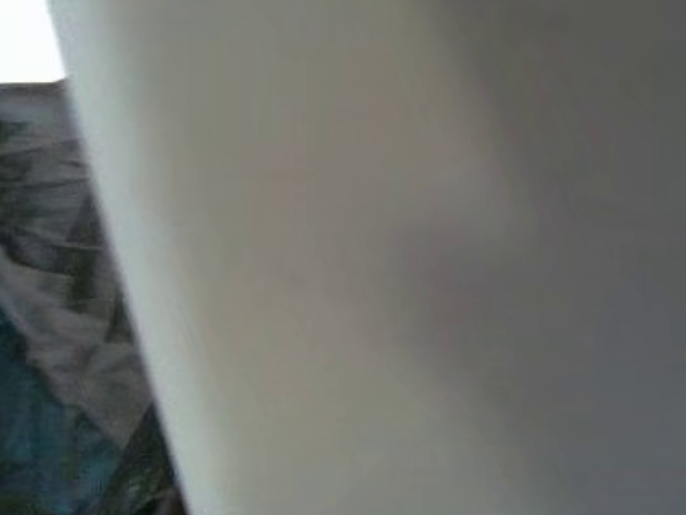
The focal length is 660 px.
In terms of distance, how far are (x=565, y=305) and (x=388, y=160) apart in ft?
0.070

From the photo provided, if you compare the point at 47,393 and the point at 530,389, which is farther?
the point at 47,393

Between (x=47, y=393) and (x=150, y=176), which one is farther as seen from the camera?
(x=47, y=393)

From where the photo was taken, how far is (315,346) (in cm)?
6.5

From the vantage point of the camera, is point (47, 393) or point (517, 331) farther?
point (47, 393)

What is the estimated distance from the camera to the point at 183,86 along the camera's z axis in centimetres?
5.9

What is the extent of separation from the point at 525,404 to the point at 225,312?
0.031m

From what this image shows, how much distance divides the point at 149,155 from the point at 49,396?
0.656 feet

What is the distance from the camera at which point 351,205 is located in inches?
2.35

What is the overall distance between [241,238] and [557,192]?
0.029 meters

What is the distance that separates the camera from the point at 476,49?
5.3 centimetres

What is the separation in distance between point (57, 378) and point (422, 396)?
21.0cm

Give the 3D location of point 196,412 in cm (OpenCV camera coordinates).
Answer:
(-1.5, 1.6, 6.8)

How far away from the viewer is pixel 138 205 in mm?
64

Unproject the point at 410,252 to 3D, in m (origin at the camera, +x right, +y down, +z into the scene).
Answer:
(0.006, -0.001, 0.060)

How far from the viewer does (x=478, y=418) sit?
0.065 m

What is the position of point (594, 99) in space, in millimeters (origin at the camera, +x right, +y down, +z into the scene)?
(21, -13, 53)

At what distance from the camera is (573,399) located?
6.3cm

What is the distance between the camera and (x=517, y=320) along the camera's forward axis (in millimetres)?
61

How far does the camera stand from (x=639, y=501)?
66 mm
